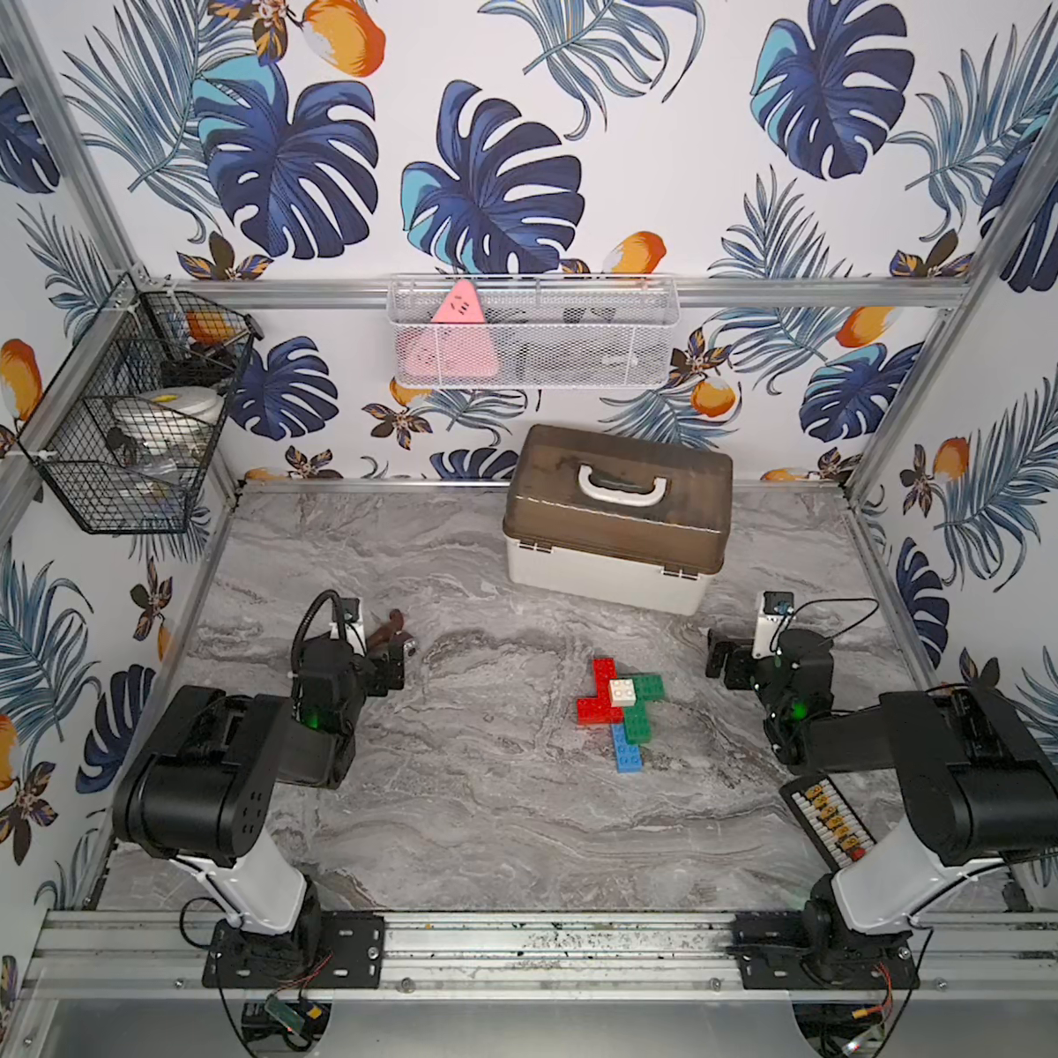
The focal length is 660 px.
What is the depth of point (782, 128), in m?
0.80
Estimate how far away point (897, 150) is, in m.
0.82
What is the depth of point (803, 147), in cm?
81.8
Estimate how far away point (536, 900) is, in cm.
79.9
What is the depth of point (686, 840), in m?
0.85
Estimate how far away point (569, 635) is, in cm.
103.8
